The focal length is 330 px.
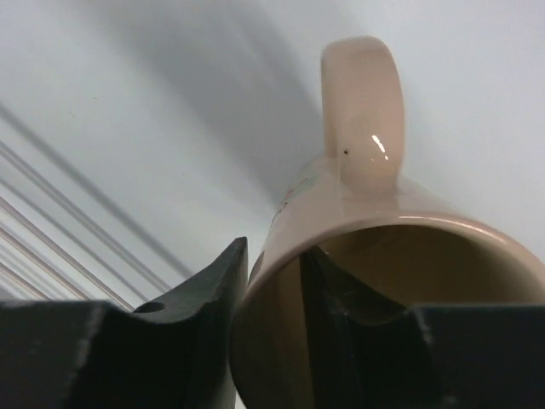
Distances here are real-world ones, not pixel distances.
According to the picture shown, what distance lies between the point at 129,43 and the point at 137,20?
0.01 m

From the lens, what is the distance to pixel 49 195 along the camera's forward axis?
8.99 inches

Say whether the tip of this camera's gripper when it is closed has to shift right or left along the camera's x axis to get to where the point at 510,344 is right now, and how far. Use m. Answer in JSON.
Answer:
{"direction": "right", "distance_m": 0.023}

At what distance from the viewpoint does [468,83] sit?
189 millimetres

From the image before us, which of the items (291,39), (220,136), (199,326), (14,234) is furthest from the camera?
(14,234)

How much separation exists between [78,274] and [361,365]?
10.06 inches

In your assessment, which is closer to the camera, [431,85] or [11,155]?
[431,85]

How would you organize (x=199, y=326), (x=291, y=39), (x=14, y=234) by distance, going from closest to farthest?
(x=199, y=326)
(x=291, y=39)
(x=14, y=234)

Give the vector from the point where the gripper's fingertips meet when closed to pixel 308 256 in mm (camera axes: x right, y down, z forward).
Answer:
(13, 1, -30)

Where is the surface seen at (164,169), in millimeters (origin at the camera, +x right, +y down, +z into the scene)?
(-73, -24, 217)

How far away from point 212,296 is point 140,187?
0.16 m

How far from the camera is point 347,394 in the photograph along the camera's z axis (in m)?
0.06

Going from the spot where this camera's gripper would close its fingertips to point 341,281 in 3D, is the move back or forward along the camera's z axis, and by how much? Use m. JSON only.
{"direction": "back", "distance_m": 0.057}

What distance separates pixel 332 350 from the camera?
6.4 cm

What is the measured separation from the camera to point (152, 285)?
0.25m

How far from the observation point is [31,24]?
193mm

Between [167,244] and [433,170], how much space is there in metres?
0.18

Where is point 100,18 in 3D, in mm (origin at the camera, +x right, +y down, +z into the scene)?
(-101, -108, 189)

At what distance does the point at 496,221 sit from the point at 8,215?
0.34 metres

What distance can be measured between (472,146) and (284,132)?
11.4 cm

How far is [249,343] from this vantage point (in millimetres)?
106

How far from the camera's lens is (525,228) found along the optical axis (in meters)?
0.22

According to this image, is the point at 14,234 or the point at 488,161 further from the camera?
the point at 14,234

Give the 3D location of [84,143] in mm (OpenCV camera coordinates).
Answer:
(-124, -41, 214)

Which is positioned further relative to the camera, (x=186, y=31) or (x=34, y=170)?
(x=34, y=170)

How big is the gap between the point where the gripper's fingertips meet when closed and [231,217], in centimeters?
8.2

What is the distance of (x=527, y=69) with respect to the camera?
0.18 metres
